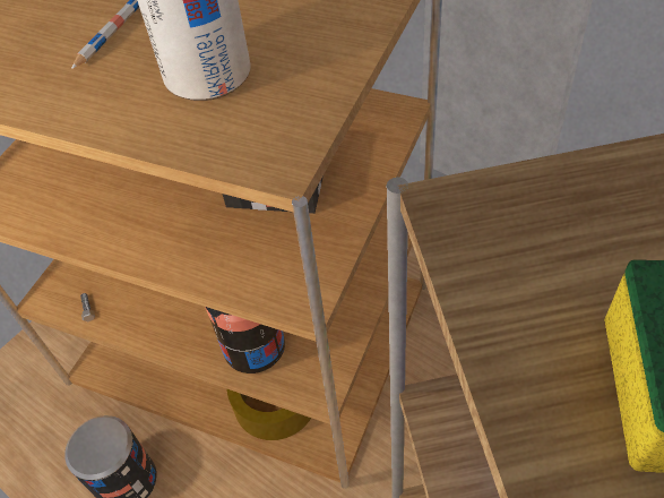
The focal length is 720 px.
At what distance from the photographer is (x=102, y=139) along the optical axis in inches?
19.90

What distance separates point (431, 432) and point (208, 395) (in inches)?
20.47

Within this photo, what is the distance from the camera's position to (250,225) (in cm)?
66.2

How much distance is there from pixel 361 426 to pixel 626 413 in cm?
66.2

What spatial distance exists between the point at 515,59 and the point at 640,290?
1791 mm

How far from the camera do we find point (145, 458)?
2.723 ft

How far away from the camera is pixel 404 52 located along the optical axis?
2837 millimetres

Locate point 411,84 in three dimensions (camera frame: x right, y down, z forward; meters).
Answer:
(0.301, -0.624, 2.714)

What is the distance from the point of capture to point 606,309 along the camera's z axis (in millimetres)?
276

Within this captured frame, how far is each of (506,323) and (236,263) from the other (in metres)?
0.39

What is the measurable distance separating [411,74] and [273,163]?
238.0cm

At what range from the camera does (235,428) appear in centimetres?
89.0

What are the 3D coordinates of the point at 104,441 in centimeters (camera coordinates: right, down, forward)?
(-25.0, 21.2, 78.7)

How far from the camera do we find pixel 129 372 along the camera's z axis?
95.0cm

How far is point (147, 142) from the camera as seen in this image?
50.1cm

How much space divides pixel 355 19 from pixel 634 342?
408 mm

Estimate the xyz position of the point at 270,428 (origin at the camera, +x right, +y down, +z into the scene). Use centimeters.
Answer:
(-7.3, 21.3, 84.9)

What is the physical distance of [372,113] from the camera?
2.446ft
